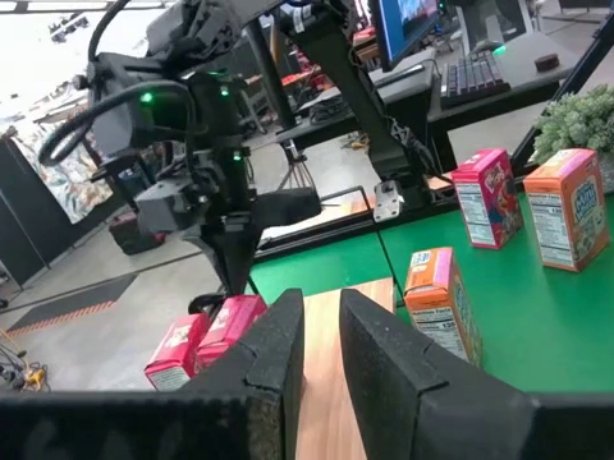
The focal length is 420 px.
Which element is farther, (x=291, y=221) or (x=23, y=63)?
(x=23, y=63)

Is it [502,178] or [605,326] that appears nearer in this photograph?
[605,326]

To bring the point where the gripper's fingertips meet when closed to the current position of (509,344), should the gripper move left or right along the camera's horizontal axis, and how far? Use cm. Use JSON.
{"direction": "right", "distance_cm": 20.9}

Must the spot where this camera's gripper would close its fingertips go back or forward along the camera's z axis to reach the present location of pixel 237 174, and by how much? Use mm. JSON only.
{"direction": "forward", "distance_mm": 270}

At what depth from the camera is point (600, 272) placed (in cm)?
48.2

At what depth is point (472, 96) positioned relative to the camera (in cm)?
105.6

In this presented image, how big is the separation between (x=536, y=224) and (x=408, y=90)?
2.294 ft

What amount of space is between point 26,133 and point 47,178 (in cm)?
62.4

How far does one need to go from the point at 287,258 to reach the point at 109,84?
1.845 ft

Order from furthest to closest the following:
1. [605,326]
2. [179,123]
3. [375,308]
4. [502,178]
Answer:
[502,178]
[605,326]
[179,123]
[375,308]

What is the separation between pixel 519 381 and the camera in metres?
0.402

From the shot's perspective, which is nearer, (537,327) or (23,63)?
(537,327)

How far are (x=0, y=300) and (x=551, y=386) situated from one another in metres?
5.885

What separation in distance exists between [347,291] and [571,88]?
693 millimetres

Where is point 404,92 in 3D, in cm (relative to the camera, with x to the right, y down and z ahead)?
(25.2, -35.7, 109.3)

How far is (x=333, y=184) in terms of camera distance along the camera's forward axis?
11.446ft

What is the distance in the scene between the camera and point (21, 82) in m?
5.101

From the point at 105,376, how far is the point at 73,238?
3.803 m

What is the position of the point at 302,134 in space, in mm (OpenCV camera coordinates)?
(-15, -278, 1216)

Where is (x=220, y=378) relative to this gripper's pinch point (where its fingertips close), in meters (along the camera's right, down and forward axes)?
(-0.017, 0.002, -0.049)

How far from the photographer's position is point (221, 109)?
1.211 ft

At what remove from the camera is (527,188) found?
48.2cm

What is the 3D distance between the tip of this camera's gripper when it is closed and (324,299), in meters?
0.467

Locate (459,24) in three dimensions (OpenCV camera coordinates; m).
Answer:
(1.287, -1.735, 3.572)

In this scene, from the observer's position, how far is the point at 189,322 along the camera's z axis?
1.299 ft

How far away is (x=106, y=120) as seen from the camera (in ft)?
1.026

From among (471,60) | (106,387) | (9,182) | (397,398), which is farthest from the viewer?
(9,182)
